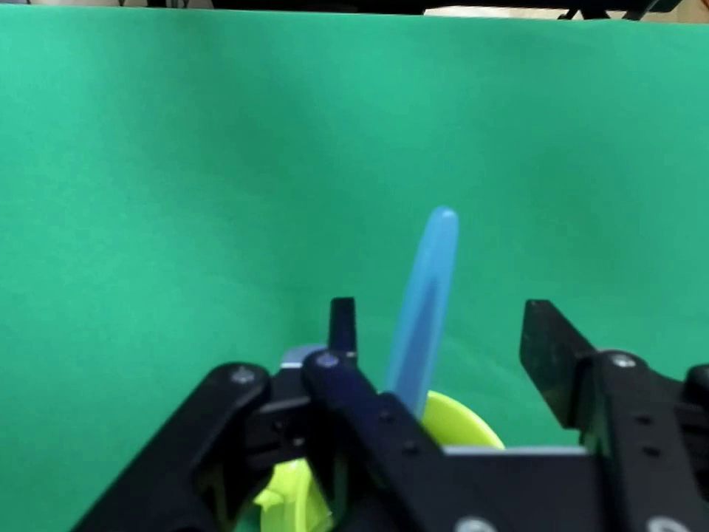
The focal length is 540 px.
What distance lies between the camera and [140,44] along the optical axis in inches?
13.85

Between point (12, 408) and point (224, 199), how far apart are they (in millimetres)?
153

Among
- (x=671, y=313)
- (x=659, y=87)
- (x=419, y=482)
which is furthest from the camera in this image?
(x=659, y=87)

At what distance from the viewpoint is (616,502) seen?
0.077 meters

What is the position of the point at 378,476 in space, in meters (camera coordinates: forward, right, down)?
(0.084, 0.004, 0.033)

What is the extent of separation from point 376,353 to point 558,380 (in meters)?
0.171

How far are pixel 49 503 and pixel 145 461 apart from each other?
18.7cm

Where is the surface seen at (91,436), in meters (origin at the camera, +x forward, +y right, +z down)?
(0.249, -0.122, 0.079)

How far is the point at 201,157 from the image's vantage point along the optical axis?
329mm

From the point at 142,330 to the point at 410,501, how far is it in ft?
0.764

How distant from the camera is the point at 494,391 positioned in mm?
318

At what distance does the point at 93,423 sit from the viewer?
25.2 cm

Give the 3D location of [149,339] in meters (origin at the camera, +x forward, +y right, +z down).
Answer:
(0.275, -0.105, 0.038)

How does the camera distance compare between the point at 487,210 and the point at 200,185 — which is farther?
the point at 487,210

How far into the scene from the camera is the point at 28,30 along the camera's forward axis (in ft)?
1.086

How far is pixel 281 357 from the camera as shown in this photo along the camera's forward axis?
29.1 cm

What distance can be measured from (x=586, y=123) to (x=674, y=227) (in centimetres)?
10.8

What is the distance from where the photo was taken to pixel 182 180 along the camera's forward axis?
0.319 metres

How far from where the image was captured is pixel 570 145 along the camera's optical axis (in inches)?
16.97

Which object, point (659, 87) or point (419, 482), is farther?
point (659, 87)

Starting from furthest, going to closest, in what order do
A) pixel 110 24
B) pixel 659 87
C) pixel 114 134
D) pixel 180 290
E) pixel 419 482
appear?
1. pixel 659 87
2. pixel 110 24
3. pixel 114 134
4. pixel 180 290
5. pixel 419 482

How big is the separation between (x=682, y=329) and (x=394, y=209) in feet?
0.719
